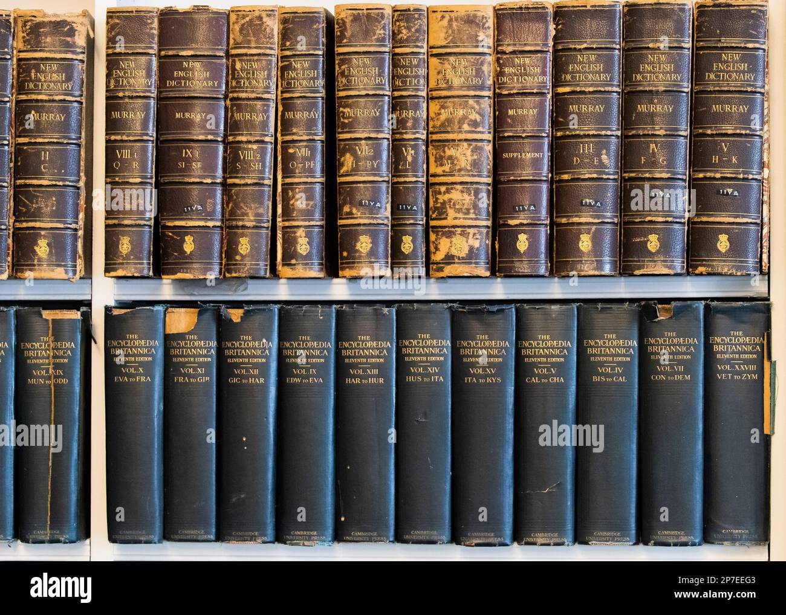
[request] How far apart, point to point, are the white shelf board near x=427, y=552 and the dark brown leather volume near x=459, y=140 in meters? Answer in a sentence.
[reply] I'd say 0.52 m.
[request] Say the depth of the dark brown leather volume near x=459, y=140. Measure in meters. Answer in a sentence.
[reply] It's about 1.57 m away.
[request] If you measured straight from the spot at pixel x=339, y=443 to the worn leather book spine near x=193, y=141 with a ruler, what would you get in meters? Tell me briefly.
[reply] Somewhere around 0.42 m.
